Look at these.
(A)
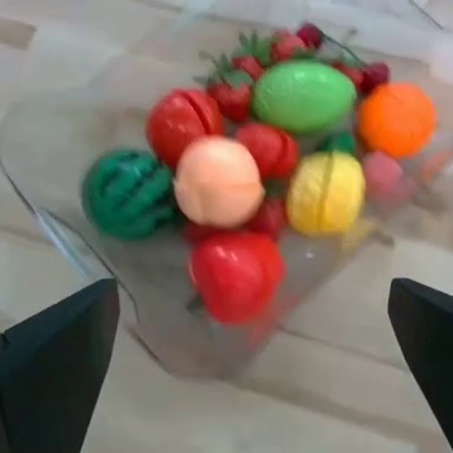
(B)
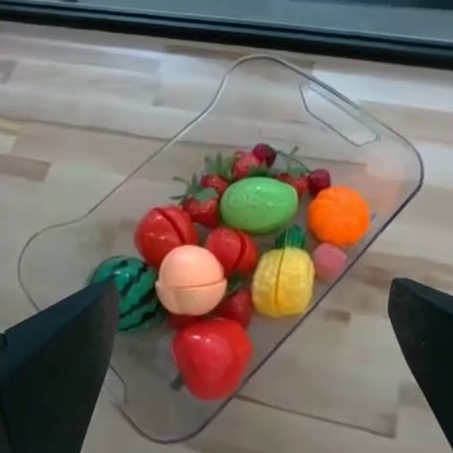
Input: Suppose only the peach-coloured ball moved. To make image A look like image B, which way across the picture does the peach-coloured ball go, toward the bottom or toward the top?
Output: toward the bottom
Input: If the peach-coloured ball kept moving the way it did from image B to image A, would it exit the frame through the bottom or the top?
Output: the top
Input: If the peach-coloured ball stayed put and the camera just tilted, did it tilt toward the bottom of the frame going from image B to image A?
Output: yes
